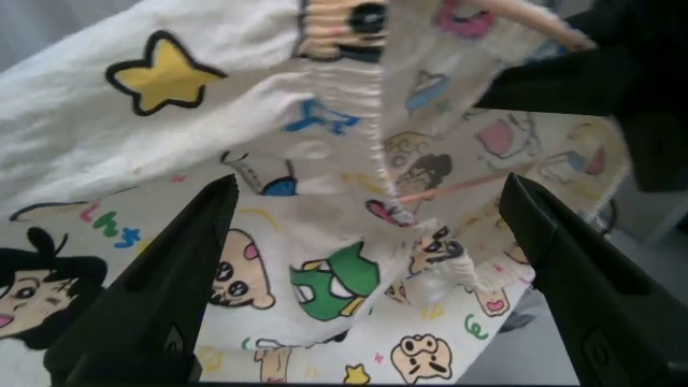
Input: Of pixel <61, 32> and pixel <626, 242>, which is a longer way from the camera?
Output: Pixel <626, 242>
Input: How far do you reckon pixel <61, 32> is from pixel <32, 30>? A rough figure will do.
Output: 0.05 m
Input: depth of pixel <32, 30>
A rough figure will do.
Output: 0.72 m
